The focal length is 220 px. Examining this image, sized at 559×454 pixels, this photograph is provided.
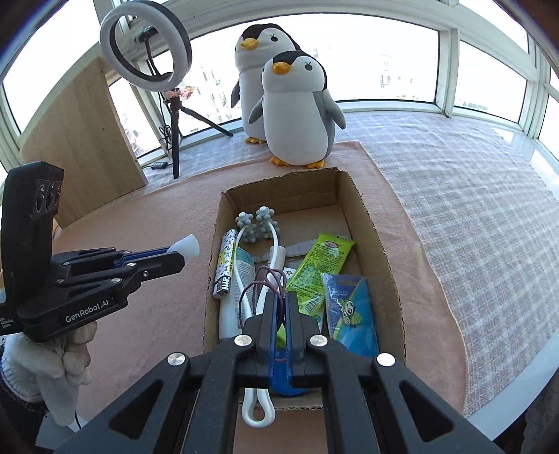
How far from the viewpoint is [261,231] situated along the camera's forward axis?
27.7cm

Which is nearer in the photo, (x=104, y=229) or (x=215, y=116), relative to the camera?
(x=104, y=229)

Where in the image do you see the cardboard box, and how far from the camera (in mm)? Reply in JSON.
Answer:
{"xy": [379, 244], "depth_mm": 189}

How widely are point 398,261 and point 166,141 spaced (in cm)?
57.9

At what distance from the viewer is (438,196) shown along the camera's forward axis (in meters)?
0.286

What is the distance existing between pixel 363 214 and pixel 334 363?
18.4 centimetres

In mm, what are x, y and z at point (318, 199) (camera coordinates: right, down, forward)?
(54, -61, 300)

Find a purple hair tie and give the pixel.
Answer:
[266,279]

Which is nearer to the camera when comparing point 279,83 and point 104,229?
point 279,83

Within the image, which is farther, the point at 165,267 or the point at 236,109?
the point at 236,109

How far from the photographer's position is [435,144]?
0.371 metres

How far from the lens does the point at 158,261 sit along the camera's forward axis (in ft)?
0.471

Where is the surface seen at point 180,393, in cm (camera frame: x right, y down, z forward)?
(-3.3, 5.0, 5.3)

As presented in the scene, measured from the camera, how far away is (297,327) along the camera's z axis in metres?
0.089

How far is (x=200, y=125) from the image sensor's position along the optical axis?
1.748ft

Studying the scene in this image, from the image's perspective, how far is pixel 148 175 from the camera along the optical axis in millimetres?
513

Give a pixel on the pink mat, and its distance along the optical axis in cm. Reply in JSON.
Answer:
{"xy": [140, 224], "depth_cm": 38.6}

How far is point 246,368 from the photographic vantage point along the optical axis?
68 mm

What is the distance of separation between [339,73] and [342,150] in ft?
1.078

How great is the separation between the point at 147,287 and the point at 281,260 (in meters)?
0.223
